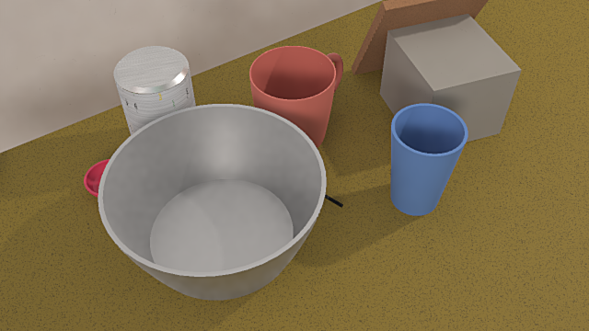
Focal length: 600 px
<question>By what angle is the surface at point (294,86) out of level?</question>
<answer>83 deg.</answer>
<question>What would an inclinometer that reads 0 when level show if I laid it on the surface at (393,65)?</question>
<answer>90 deg.</answer>
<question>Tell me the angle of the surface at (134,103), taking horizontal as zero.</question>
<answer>90 deg.</answer>
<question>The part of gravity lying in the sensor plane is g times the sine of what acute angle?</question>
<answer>42 deg.</answer>
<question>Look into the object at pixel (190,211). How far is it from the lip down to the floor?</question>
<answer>3 inches.</answer>
